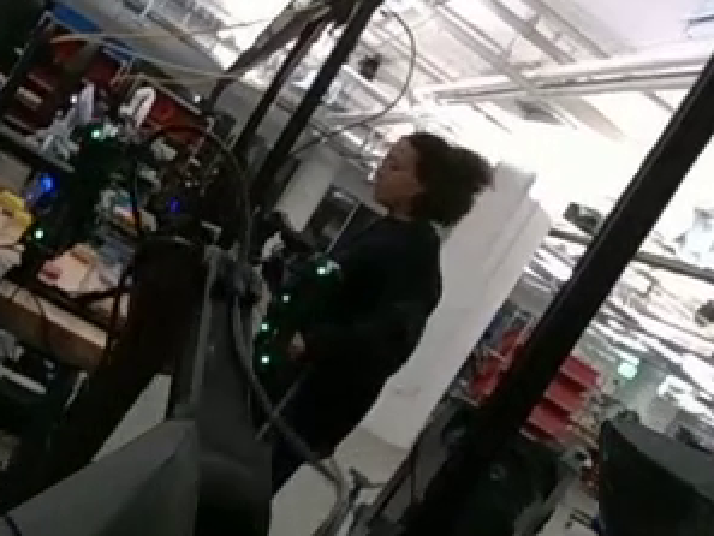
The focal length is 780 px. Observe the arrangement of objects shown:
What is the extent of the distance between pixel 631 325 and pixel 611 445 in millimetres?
5424

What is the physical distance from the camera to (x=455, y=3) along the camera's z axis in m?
4.972

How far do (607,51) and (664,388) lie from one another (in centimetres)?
216.0

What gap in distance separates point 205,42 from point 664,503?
17.878ft

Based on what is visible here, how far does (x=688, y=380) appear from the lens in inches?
196.91

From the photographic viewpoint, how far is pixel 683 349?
5006 millimetres

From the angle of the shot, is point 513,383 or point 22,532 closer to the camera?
point 22,532

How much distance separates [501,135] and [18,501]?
5128mm

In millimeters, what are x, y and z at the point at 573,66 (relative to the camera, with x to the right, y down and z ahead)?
(1228, -1144, 4564)

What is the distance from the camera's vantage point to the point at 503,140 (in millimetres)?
5509

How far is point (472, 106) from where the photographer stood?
5.566m

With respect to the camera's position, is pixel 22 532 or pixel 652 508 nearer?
pixel 22 532

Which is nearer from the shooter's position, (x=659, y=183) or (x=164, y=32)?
(x=659, y=183)

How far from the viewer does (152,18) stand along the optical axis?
5.242 meters

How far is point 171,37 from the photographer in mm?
5171

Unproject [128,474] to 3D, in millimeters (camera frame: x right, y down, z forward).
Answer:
(-25, 23, 83)

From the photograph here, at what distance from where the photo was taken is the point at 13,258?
1.788m
